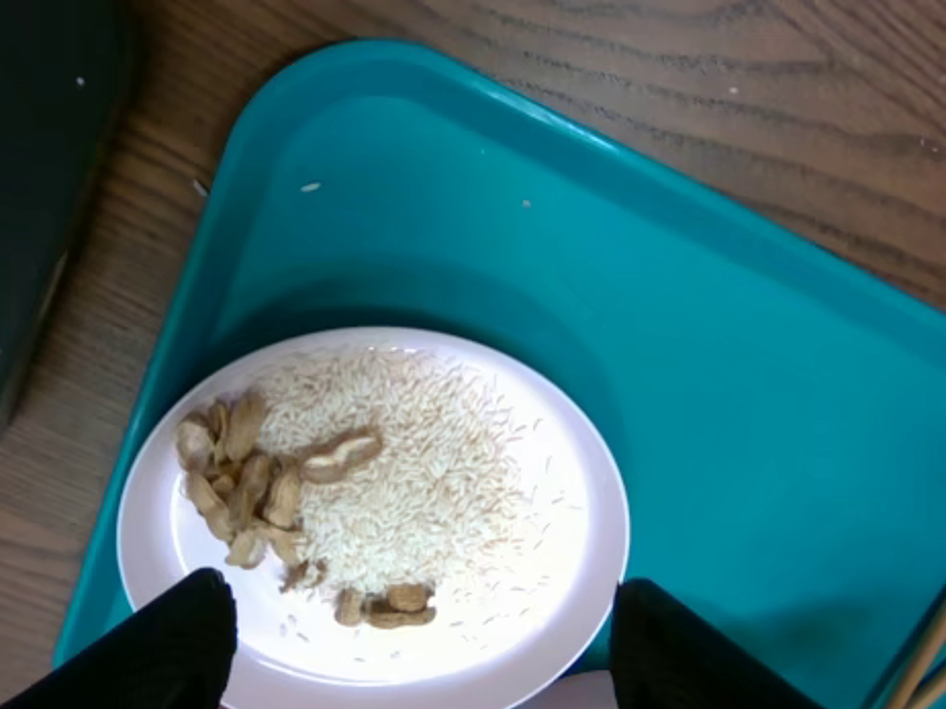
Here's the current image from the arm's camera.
Input: Moving the white bowl at column 338, row 681 toward the teal tray at column 838, row 436: is that a move to the left or to the right in this view?
Output: Right.
Input: To bring the teal tray at column 838, row 436 over to the white bowl at column 338, row 681, does the robot need to move it down or up in the image?
Output: Down.
Input: fingertips short of the white bowl at column 338, row 681 after moving the gripper 7 centimeters forward?
Output: Yes.
